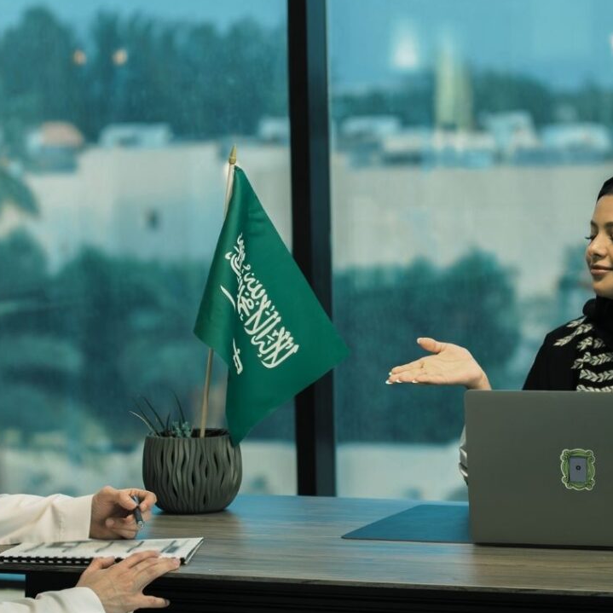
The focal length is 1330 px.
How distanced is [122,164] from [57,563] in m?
2.18

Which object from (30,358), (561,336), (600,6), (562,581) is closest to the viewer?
(562,581)

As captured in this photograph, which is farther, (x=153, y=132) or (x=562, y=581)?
(x=153, y=132)

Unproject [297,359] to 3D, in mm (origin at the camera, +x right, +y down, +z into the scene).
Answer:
(-20, 114, 2870)

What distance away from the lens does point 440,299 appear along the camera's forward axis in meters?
4.02

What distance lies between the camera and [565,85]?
3.82 meters

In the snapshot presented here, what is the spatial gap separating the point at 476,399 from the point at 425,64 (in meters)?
1.93

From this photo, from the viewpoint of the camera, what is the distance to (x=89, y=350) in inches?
174

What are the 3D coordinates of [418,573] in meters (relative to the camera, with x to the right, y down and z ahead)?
(0.18, 0.43, 2.14)

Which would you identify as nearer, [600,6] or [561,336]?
[561,336]

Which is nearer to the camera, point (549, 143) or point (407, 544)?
point (407, 544)

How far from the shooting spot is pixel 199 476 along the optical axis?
2703 mm

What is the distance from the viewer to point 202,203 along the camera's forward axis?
423 centimetres

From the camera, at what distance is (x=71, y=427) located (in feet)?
14.6

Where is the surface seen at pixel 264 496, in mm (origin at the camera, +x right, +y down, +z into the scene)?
(-92, 417, 2934)

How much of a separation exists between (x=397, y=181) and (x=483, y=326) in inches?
19.9

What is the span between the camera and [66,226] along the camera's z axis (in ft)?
14.4

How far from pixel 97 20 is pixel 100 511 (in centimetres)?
225

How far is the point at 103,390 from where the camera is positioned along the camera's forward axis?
4.42 metres

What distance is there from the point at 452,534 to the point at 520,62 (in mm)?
1858

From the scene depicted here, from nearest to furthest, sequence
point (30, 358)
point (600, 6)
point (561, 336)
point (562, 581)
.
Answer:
point (562, 581), point (561, 336), point (600, 6), point (30, 358)

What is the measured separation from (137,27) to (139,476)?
1.45 m

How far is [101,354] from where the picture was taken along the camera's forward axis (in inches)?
173
